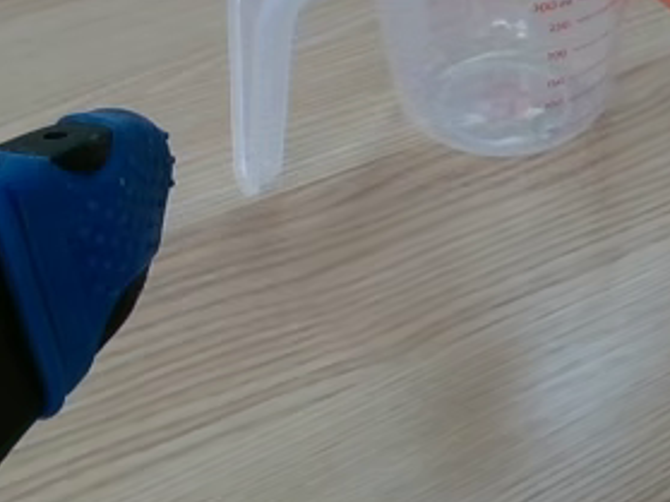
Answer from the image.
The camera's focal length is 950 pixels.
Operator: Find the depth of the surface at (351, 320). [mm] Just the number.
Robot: 280
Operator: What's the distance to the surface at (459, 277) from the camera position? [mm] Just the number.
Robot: 286
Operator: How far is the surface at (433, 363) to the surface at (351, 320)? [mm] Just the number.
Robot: 29
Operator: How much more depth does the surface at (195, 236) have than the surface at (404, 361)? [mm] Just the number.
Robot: 44
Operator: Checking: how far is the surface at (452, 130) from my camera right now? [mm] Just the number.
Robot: 315
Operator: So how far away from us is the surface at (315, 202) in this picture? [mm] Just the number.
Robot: 315
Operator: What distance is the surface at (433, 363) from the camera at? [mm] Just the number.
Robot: 265
